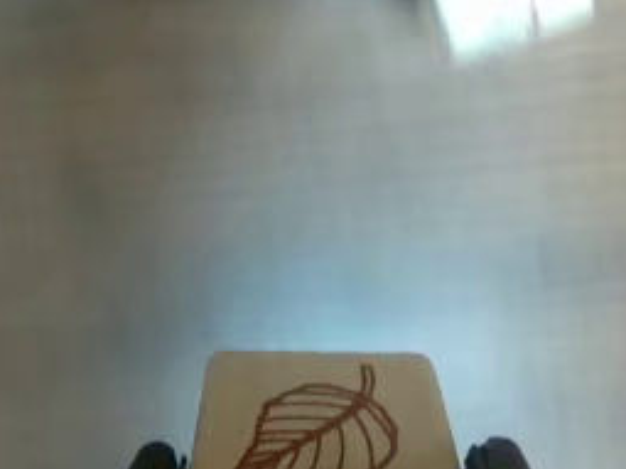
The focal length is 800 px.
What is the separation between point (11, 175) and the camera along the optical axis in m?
0.187

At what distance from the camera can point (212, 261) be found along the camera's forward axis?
199 mm

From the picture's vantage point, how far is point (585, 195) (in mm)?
198

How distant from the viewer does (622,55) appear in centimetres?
18.4

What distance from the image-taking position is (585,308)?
0.694 ft

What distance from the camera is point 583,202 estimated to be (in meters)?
0.199

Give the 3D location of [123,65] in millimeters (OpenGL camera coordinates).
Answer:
(-43, 38, -178)

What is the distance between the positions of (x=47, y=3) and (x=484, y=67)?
99mm

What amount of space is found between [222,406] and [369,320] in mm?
116

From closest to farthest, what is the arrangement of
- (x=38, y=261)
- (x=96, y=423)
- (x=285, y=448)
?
(x=285, y=448) < (x=38, y=261) < (x=96, y=423)

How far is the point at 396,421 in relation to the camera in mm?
93

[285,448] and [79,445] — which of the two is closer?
[285,448]

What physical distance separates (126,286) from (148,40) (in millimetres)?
62

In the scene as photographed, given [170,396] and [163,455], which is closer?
[163,455]

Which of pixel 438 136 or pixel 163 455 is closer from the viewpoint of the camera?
pixel 163 455

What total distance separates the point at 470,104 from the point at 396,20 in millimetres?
27

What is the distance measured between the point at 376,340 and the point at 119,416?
7.2cm

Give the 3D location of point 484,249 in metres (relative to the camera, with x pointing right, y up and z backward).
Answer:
(0.043, -0.004, -0.202)

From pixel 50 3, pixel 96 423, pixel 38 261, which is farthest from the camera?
pixel 96 423

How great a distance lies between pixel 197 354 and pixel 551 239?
9.6 centimetres

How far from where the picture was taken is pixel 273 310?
8.11 inches

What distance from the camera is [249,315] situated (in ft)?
0.677

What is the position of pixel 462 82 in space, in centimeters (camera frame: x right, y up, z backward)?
(3.5, 3.5, -18.4)
